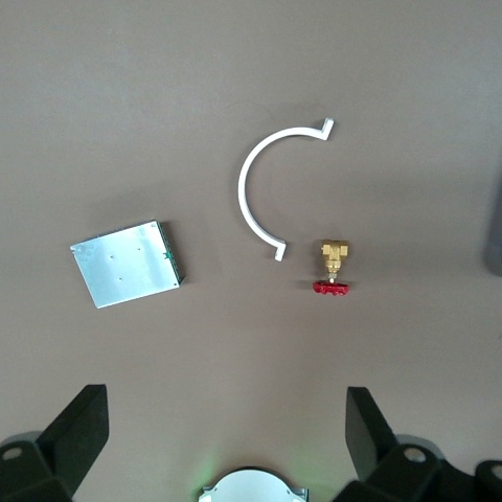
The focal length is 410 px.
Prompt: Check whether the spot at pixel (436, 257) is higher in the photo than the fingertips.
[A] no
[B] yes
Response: B

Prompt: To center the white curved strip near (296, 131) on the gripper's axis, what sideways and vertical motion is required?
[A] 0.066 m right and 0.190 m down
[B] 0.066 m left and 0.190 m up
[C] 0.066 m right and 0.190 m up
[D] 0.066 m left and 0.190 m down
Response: C

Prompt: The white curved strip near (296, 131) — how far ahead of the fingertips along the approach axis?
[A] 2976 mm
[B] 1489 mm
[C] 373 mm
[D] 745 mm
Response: C

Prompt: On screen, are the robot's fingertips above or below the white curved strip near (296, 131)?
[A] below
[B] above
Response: A

